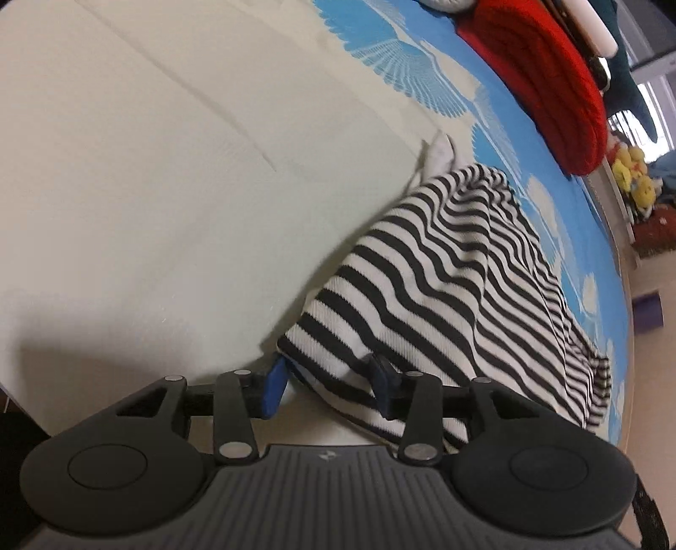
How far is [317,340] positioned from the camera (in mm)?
144

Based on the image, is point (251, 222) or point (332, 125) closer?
point (251, 222)

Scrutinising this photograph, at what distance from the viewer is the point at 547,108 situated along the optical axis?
595 mm

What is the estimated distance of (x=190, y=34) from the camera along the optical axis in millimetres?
176

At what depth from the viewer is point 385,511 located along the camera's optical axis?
43 millimetres

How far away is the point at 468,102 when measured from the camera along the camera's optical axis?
1.301 feet

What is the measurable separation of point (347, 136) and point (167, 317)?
0.620 feet

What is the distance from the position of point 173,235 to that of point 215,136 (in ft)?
0.24

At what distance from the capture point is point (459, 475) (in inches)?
1.96

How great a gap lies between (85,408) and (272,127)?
0.20m

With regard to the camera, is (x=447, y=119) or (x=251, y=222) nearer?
(x=251, y=222)

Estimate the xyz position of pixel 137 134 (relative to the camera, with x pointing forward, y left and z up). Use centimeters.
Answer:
(14.6, 11.5, 8.9)

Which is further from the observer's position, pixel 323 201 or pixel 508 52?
pixel 508 52

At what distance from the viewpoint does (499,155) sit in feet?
1.34

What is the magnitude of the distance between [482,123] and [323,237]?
0.39 meters

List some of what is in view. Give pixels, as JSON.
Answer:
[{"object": "black-and-white striped garment", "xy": [444, 271]}]

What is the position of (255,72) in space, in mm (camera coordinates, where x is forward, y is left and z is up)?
(200, 59, 164)

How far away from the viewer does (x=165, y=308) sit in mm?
140
